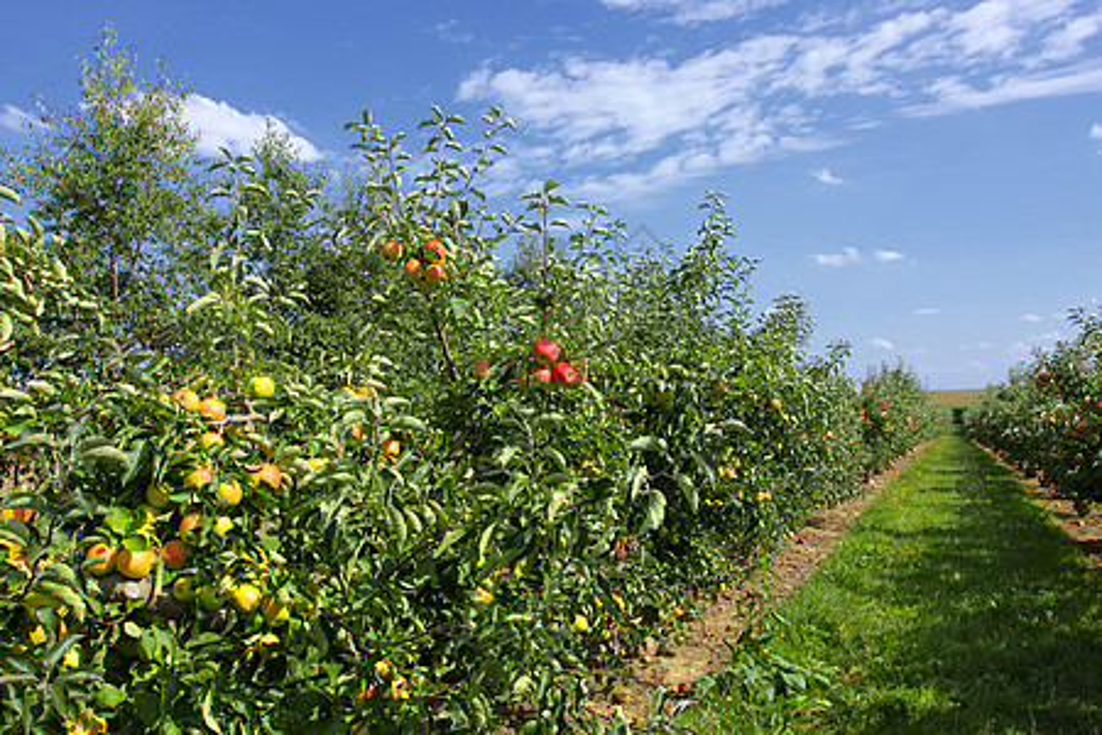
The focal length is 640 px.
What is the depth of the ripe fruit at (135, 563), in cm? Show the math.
Edges: (116, 563), (155, 563)
True span ~ 9.0 cm
Span in the image = 155 - 116 = 39 px
Distance from the camera = focal length * true span / span in the image = 640 * 9.0 / 39 = 147.7 cm
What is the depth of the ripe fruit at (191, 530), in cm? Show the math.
Edges: (191, 512), (191, 545)
True span ~ 7.8 cm
Span in the image = 545 - 512 = 33 px
Distance from the camera = focal length * true span / span in the image = 640 * 7.8 / 33 = 151.3 cm
